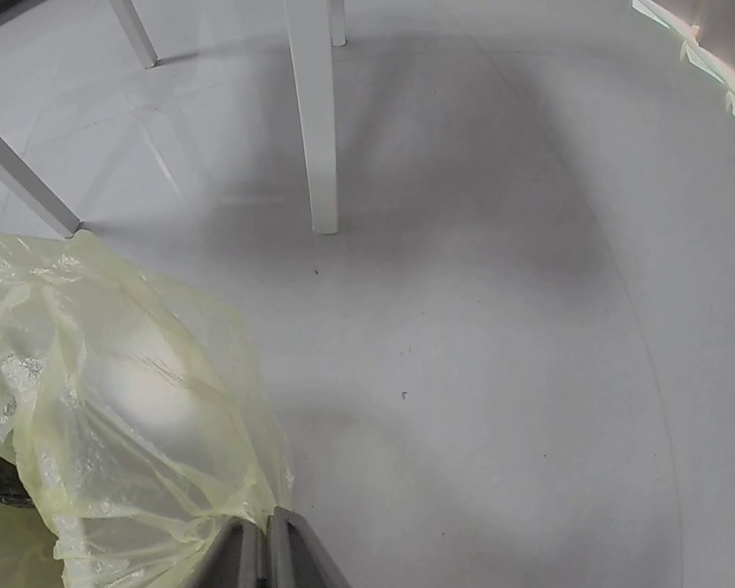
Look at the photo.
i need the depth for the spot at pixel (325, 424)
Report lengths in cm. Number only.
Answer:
30.0
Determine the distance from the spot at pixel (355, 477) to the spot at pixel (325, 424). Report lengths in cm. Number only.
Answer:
5.1
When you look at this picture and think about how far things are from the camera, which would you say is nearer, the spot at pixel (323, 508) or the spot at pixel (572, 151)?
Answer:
spot at pixel (323, 508)
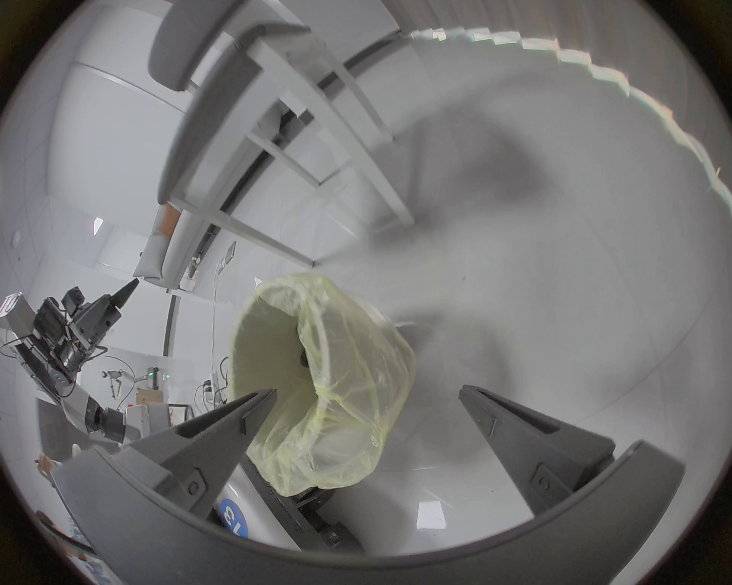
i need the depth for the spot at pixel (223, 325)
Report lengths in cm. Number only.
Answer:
93.7
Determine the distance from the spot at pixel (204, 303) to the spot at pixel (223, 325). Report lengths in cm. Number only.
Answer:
64.1
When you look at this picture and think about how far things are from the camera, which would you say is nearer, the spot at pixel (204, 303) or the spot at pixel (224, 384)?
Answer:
spot at pixel (224, 384)
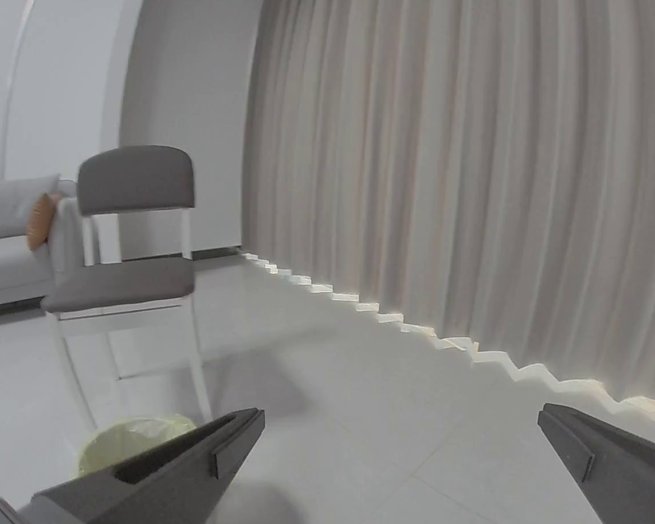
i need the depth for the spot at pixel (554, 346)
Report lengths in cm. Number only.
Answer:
90.9
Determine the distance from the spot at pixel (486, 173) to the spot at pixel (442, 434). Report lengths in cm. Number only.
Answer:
100.5
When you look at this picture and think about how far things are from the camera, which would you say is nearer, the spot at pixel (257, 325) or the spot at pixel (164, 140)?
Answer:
spot at pixel (257, 325)
